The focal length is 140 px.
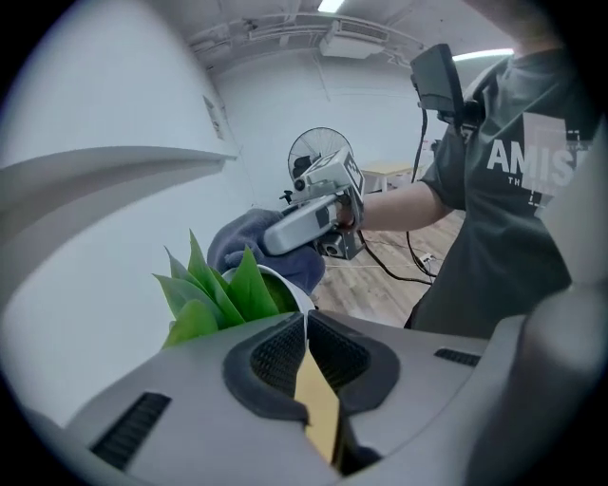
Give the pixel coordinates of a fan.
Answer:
(321, 152)

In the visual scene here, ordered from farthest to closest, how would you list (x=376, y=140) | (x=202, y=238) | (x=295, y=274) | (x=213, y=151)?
(x=376, y=140) > (x=213, y=151) > (x=202, y=238) > (x=295, y=274)

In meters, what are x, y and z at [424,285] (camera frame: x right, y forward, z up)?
(1.136, 1.082, -0.409)

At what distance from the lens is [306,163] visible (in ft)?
6.930

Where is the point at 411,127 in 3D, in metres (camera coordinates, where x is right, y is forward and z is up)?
(2.246, 2.056, 2.381)

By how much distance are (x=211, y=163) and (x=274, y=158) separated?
110.4 cm

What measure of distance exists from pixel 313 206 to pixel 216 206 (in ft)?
4.245

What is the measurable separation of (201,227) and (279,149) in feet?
6.001

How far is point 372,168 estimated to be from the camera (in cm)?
195.0

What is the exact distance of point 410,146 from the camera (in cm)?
225.0

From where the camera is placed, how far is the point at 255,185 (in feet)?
7.198

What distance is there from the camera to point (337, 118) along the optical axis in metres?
1.935

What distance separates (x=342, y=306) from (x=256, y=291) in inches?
51.15

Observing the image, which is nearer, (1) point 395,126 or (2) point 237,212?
(2) point 237,212

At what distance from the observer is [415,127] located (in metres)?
2.062

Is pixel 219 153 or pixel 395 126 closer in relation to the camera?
pixel 219 153

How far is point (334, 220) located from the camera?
17.0 cm

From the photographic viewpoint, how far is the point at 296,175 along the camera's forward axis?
7.208 feet
